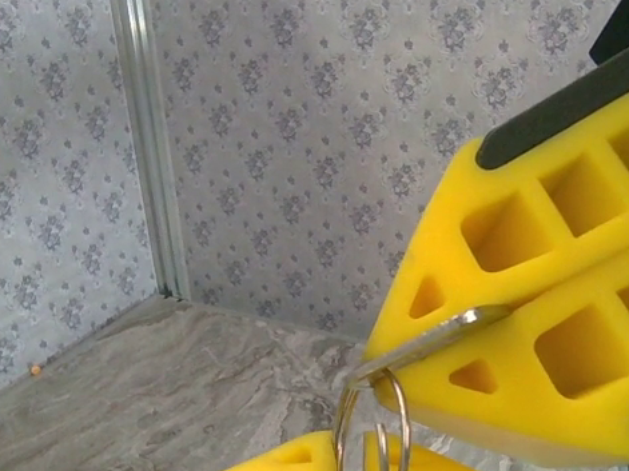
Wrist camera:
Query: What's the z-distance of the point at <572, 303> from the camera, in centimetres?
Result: approximately 6.9 centimetres
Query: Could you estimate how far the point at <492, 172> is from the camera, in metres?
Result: approximately 0.077 metres
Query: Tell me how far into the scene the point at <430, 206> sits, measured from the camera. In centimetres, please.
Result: approximately 7.9 centimetres
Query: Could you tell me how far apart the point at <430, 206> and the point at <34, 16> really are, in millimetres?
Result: approximately 760 millimetres
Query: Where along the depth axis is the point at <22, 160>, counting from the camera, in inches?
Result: approximately 27.3 inches
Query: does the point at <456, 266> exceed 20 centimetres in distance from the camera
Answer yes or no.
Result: no
